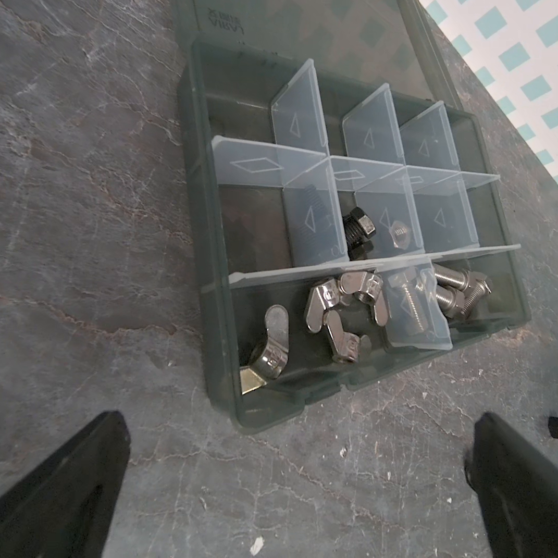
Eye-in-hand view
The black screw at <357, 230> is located 17.8 cm from the end effector's fingertips.
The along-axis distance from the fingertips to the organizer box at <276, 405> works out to 6.1 cm.
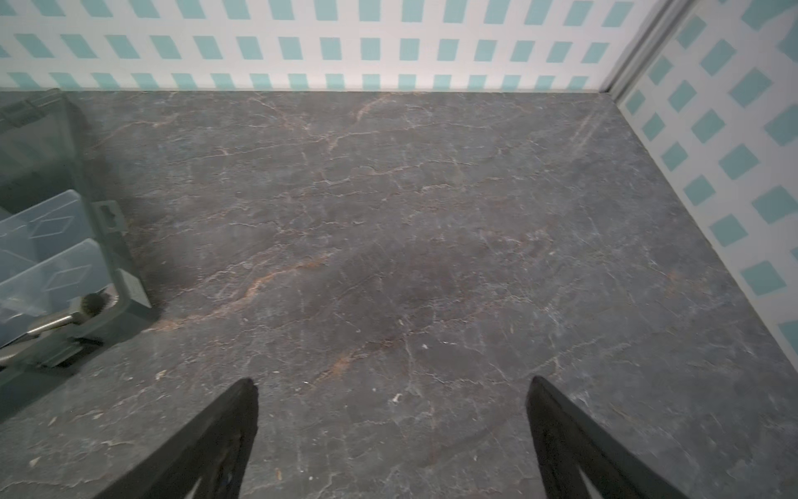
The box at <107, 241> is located 29.4 cm from the end effector's fingertips.
